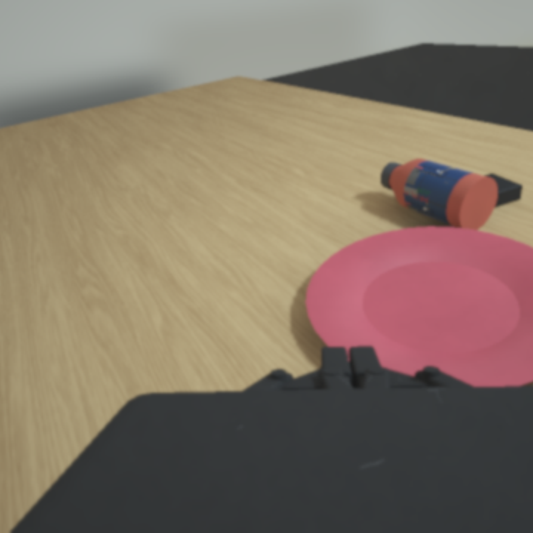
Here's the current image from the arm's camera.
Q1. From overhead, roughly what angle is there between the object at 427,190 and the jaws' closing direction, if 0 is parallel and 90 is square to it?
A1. Approx. 55°

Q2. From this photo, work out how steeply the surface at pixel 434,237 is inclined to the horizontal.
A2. Approx. 12°

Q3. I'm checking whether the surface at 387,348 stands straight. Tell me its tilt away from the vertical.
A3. Approx. 72°

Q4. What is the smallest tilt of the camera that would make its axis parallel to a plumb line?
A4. Approx. 59°

